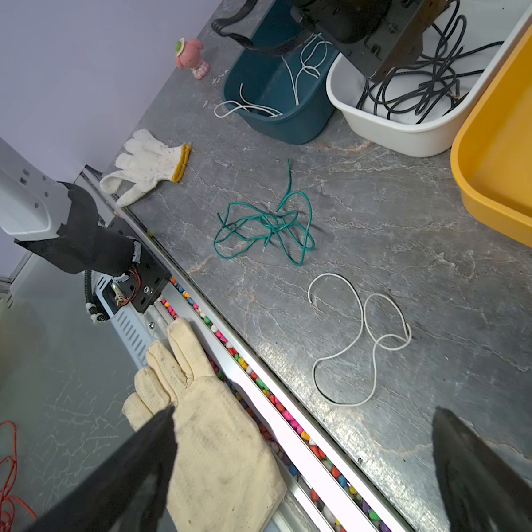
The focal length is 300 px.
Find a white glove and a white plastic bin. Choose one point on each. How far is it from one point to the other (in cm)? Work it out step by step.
White glove: pixel (154, 163), depth ≈ 54.2 cm
White plastic bin: pixel (497, 19), depth ≈ 34.4 cm
Difference across the image ≈ 50.5 cm
Depth difference = 54.2 − 34.4 = 19.8 cm
Distance = √(difference across the image² + depth difference²) = √(50.5² + 19.8²) = 54.2 cm
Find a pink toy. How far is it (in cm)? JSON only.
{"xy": [187, 48], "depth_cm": 54.0}
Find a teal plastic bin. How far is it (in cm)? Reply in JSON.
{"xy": [260, 72], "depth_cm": 46.1}
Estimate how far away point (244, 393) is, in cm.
34.4
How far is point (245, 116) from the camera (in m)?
0.394
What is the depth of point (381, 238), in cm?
32.7
